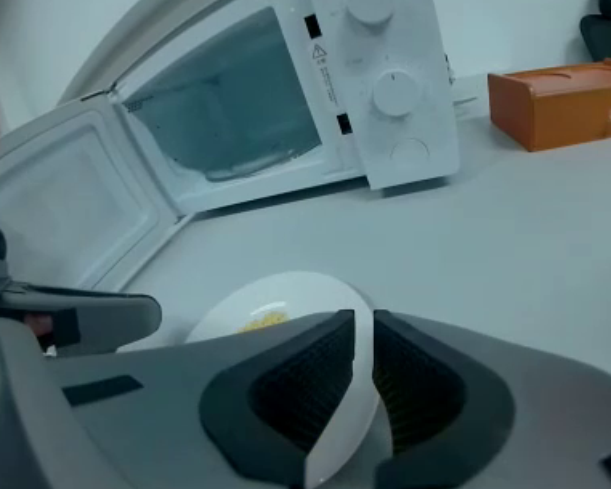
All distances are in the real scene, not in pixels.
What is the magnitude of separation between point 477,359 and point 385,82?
0.18 metres

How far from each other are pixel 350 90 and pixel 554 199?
0.21 m

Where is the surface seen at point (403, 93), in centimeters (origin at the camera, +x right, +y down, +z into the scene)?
(7.2, -11.5, 15.1)

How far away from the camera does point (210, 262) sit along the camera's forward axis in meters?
0.30

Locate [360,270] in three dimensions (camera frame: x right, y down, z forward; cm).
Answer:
(4.3, 2.1, 19.4)

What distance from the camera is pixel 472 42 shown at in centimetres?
51.1

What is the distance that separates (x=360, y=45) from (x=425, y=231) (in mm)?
167

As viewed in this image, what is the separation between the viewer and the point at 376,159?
8.40 inches

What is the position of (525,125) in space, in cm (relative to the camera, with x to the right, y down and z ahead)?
(24.9, -12.7, 18.2)

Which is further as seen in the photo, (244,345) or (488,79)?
(488,79)

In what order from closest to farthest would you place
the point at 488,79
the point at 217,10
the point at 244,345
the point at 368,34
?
the point at 244,345 → the point at 368,34 → the point at 217,10 → the point at 488,79

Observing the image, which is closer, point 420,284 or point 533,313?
point 533,313

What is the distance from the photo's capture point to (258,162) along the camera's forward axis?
14.42 inches

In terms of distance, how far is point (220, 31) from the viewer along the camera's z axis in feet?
0.64

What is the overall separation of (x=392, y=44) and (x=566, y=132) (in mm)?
233

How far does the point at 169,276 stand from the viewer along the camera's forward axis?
0.32 metres

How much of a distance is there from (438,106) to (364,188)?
137 mm

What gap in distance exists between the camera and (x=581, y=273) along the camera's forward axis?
95 millimetres

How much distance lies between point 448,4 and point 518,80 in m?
0.70

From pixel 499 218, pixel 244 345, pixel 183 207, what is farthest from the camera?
pixel 183 207

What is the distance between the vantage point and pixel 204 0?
173mm

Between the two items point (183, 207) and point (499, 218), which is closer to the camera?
point (499, 218)

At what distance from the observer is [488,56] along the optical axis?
521 mm
